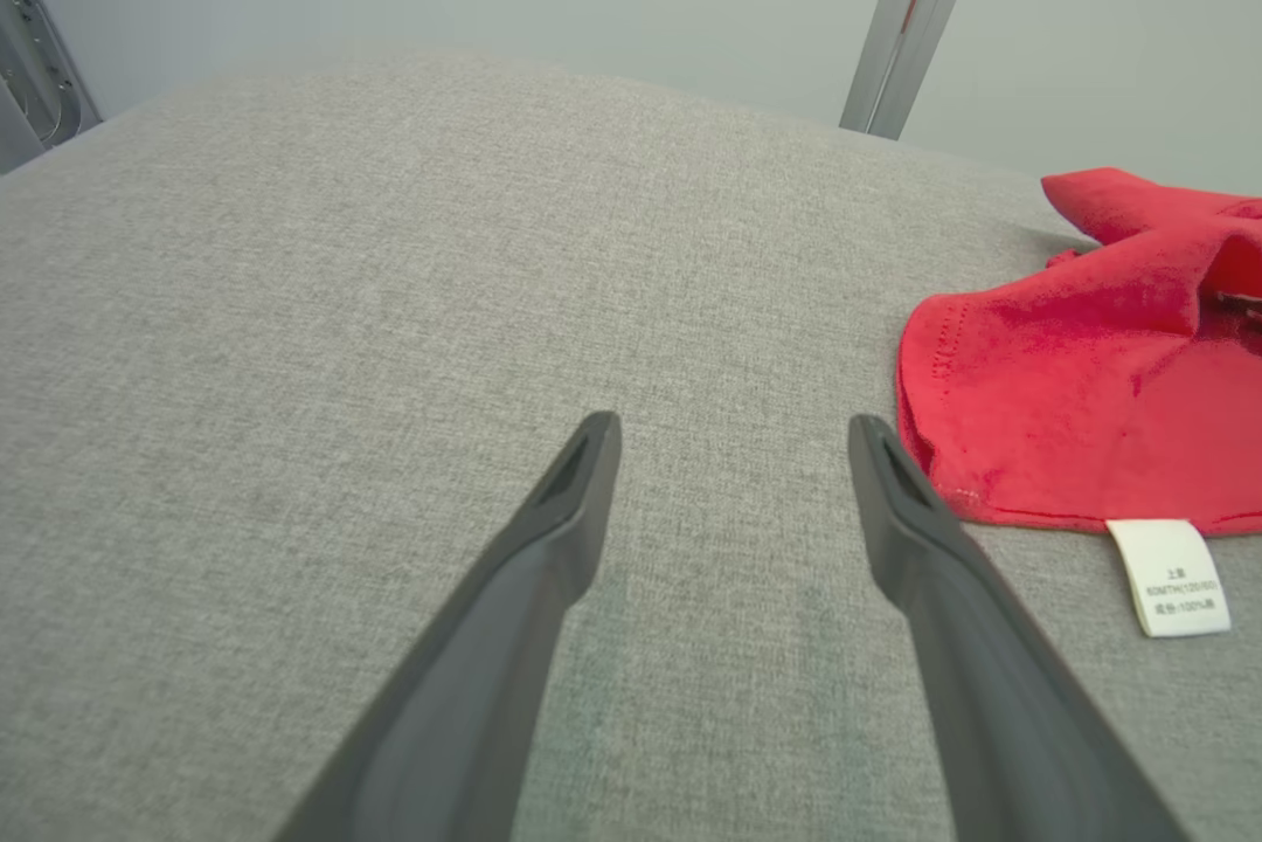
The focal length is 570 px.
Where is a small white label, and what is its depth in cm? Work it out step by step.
Position in the image: (1173, 577)
Opposite edges: (1153, 519), (1190, 635)
Size in the image = √((1190 − 1153)² + (635 − 519)²) = 122 px
True size ≈ 3.1 cm
Depth = focal length × true size / size in the image = 570 × 3.1 / 122 = 14.5 cm
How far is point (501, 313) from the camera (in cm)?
18.1
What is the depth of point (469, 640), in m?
0.064
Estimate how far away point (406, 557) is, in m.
0.128
